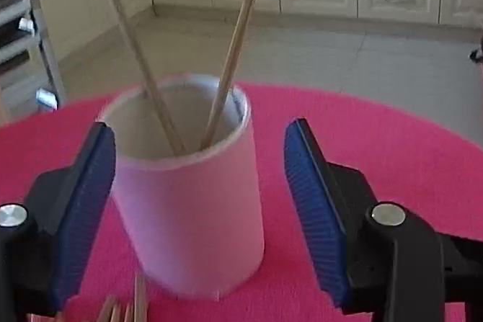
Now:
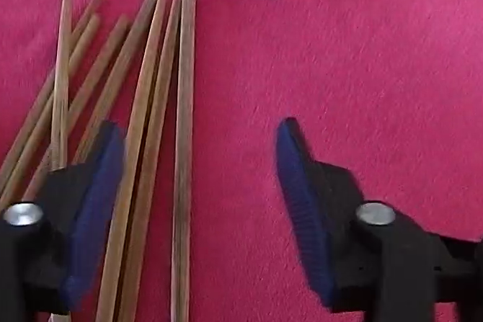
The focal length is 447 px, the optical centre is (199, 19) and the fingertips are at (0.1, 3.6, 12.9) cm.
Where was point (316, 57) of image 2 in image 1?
out of view
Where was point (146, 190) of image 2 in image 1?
out of view
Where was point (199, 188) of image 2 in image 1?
out of view
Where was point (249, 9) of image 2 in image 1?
[195, 311]
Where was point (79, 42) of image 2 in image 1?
out of view
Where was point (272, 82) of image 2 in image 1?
out of view
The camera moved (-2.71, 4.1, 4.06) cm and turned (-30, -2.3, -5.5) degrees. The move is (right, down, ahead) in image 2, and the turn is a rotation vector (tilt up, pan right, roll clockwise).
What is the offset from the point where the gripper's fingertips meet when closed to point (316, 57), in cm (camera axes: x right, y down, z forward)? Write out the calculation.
Same point in image 1: out of view, so can't triangulate
Depth by eye: about 20.1 cm
Right of the camera: about 5.4 cm
Down from the camera: about 1.8 cm
From the fingertips = (right, down, depth) - fingertips = (5.4, 1.8, 20.1) - (0.1, 3.6, 12.9) = (5.3, -1.8, 7.2) cm
Is that point where the fingertips would close? no
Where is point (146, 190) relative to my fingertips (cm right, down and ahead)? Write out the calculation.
Same point in image 1: out of view, so can't triangulate
Depth by eye: about 16.4 cm
Right of the camera: about -2.1 cm
Down from the camera: about 6.7 cm
From the fingertips = (right, down, depth) - fingertips = (-2.1, 6.7, 16.4) - (0.1, 3.6, 12.9) = (-2.2, 3.1, 3.5) cm
Is that point where the fingertips would close? no
